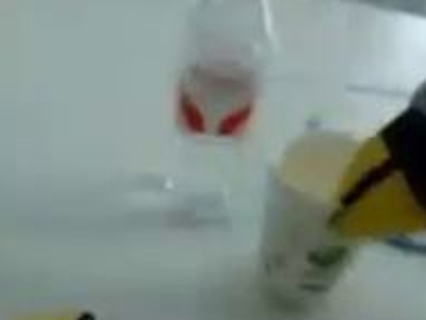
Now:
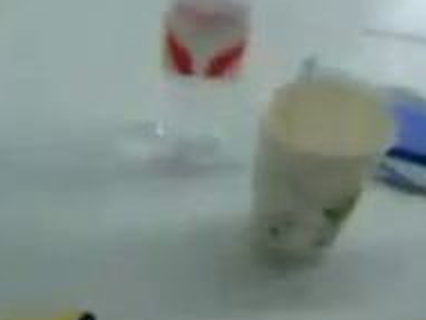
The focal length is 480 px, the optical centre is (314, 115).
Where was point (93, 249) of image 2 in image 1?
[104, 292]
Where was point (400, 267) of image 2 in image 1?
[397, 319]
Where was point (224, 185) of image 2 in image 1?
[231, 240]
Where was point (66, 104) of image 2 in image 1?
[77, 150]
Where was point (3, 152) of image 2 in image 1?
[16, 192]
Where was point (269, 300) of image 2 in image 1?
out of view
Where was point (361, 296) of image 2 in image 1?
out of view
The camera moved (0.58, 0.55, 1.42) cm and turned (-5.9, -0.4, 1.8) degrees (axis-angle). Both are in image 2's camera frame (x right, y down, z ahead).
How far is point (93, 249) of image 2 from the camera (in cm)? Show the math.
In image 1: (104, 292)
Lens distortion: too large to triangulate
Estimated depth ≈ 22.0 cm
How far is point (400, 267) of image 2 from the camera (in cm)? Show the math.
In image 1: (397, 319)
Lens distortion: too large to triangulate
Estimated depth ≈ 26.7 cm
